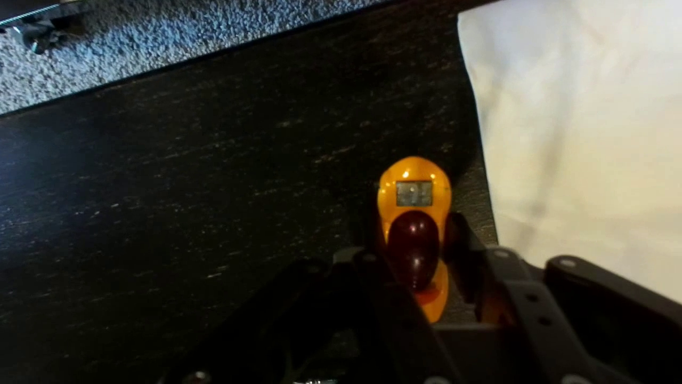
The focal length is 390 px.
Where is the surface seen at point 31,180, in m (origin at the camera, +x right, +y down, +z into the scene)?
(-0.168, -0.008, 0.210)

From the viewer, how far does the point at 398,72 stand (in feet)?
0.594

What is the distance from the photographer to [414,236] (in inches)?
6.20

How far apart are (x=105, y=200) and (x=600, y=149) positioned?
25.0 cm

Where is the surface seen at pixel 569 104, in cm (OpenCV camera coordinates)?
(10.3, -4.1, 17.8)

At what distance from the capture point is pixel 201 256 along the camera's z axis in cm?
21.4

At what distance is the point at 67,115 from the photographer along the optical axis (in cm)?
19.9

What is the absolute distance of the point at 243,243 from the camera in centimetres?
21.0

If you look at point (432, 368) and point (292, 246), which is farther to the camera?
point (292, 246)

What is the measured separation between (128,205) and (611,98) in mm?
243

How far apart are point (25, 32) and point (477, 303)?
2.190ft

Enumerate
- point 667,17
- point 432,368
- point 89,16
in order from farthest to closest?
point 89,16, point 667,17, point 432,368

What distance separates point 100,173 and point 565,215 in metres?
0.237

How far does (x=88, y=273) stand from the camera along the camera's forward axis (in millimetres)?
222

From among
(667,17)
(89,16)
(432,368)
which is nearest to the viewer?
(432,368)

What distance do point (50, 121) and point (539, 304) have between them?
233mm

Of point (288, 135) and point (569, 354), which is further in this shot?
point (288, 135)

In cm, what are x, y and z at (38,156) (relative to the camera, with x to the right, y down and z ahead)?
(-16.1, -2.0, 20.6)

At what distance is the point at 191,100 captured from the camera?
19.3 centimetres

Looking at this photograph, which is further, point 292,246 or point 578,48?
point 292,246

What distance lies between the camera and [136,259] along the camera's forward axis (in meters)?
0.217

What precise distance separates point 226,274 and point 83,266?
8.3 centimetres

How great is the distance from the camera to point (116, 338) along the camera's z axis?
0.759 feet
